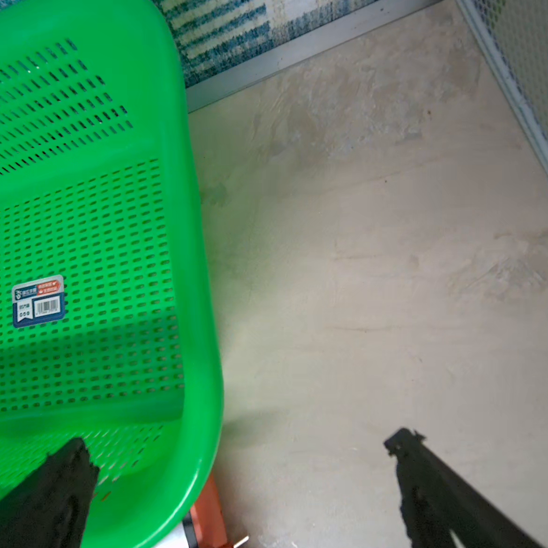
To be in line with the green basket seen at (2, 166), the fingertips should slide 20.3 cm left.
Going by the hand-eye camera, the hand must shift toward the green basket up.
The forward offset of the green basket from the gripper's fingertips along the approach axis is 21.1 cm.
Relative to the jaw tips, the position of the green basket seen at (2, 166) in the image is higher.
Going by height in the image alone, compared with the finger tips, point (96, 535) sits lower.
